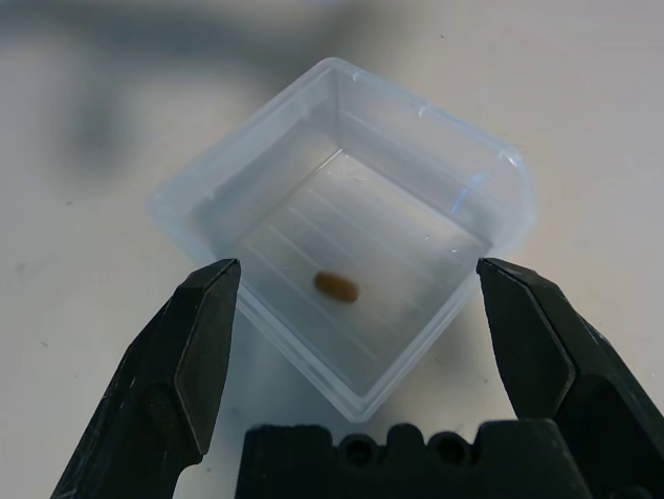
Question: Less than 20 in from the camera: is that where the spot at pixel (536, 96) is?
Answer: Yep.

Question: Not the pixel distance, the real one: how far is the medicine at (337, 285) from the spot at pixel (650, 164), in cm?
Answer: 14.7

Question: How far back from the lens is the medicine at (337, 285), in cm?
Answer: 17.5

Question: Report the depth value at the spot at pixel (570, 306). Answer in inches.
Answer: 3.7

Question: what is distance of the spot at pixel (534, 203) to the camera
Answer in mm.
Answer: 180

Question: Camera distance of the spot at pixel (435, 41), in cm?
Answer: 24.2

